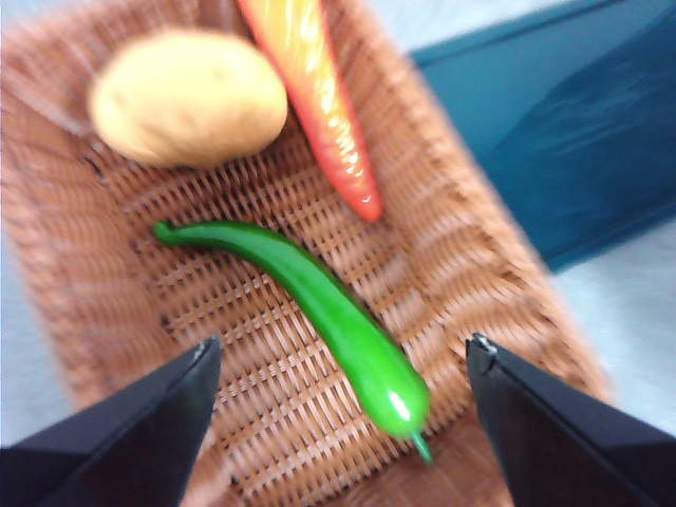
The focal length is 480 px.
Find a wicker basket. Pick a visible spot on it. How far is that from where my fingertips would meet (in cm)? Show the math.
Where the fingertips would meet: pixel (345, 350), depth: about 13.3 cm
Wicker basket: pixel (465, 275), depth: about 24.6 cm
Ahead = object depth - fingertip depth = 24.6 - 13.3 = 11.3 cm
Right of the fingertips: about 6.1 cm
Down from the fingertips: about -1.6 cm
Distance = sqrt(ahead^2 + right^2 + down^2) = sqrt(11.3^2 + 6.1^2 + (-1.6)^2) = 12.9 cm
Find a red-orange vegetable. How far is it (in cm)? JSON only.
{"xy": [318, 95], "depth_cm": 25.1}
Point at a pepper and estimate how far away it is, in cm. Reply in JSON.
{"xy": [318, 306], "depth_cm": 23.3}
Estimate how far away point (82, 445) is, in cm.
7.8
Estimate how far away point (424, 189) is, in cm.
25.2
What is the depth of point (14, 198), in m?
0.209
